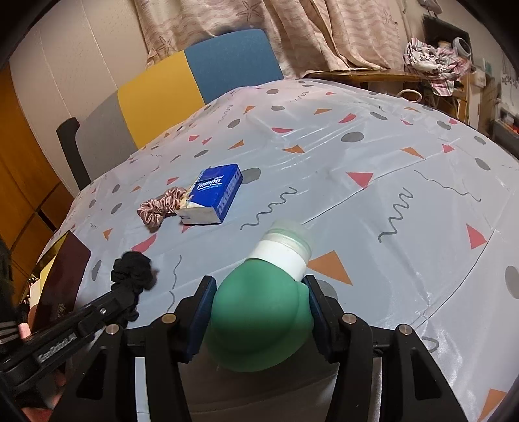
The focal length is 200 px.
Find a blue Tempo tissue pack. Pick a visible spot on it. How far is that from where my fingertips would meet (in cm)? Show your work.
Where the fingertips would meet: at (259, 281), depth ≈ 12.9 cm
Blue Tempo tissue pack: at (212, 198), depth ≈ 18.8 cm
Ahead = object depth - fingertip depth = 18.8 - 12.9 = 5.9 cm
Right of the fingertips ≈ -4.5 cm
Down from the fingertips ≈ -6.4 cm
Distance = √(ahead² + right² + down²) = √(5.9² + (-4.5)² + (-6.4)²) = 9.8 cm
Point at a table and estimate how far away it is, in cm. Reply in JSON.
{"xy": [389, 162], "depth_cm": 18.3}
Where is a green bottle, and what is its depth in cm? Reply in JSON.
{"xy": [259, 318], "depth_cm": 8.4}
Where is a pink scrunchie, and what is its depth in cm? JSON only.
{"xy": [159, 209], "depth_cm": 22.3}
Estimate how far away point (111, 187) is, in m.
0.464
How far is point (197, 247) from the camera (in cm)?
18.4
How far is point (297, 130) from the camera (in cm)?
29.2
